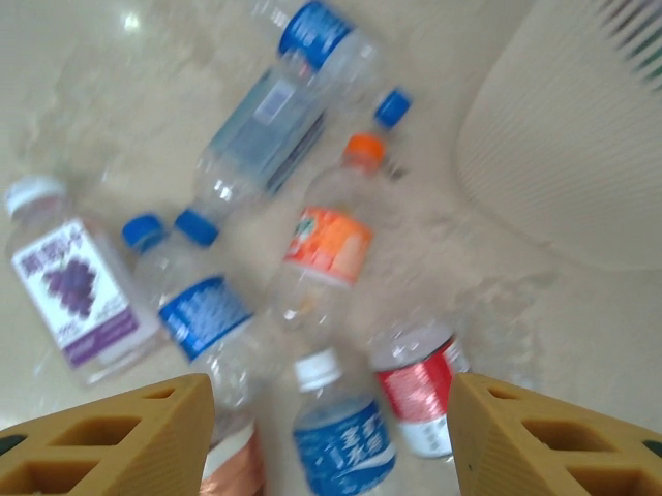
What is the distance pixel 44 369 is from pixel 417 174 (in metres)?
0.342

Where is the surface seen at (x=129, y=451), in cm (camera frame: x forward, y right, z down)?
(6.0, -3.0, 3.1)

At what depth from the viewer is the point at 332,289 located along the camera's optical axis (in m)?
0.293

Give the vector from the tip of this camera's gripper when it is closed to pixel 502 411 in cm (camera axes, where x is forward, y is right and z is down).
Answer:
(-2.2, 3.0, -0.4)

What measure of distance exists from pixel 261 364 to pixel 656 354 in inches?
13.10

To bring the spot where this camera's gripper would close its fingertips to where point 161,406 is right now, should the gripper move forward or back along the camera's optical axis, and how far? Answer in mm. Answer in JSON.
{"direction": "back", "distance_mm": 20}

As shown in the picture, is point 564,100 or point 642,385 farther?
point 642,385

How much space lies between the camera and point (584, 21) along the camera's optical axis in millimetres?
174

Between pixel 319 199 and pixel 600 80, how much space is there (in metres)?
0.186

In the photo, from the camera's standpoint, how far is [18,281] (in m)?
0.324

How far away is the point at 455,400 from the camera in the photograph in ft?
0.294

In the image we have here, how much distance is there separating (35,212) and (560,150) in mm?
354

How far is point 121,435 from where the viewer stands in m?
0.072

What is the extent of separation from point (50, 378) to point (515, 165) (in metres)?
0.378

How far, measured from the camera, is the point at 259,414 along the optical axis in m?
0.318

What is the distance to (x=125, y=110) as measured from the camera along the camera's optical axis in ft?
1.158

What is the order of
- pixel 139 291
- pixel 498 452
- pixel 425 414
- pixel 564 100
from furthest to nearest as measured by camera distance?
pixel 139 291, pixel 425 414, pixel 564 100, pixel 498 452

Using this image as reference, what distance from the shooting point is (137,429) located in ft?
0.219

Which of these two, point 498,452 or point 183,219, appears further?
point 183,219

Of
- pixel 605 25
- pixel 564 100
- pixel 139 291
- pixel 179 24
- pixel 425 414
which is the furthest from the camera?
pixel 179 24

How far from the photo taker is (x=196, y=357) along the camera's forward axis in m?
0.271

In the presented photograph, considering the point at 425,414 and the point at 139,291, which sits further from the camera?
the point at 139,291

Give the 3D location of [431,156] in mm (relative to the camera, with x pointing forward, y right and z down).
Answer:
(363, 92, -79)

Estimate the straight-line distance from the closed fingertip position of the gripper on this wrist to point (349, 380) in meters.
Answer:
0.245

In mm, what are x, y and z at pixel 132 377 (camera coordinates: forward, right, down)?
(317, -153, 104)

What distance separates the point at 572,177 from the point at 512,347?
0.535 ft

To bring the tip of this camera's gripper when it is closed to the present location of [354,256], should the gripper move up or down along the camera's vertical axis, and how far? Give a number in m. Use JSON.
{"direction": "up", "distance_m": 0.026}
